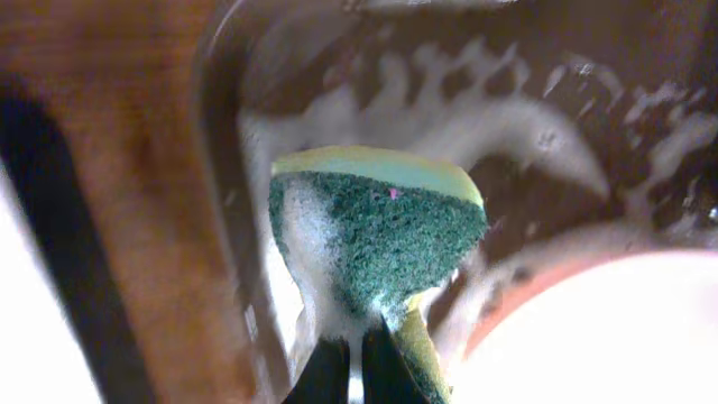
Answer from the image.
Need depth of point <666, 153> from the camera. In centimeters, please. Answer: It's about 16.7 cm away.
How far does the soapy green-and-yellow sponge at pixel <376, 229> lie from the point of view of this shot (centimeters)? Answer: About 8.2 cm from the camera.
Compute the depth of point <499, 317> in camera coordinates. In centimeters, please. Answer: Maybe 18.5 cm.
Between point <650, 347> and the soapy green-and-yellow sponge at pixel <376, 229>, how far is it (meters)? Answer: approx 0.212 m
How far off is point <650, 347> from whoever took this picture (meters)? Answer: 0.201 m from the camera.
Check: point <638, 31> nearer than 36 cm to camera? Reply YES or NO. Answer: YES
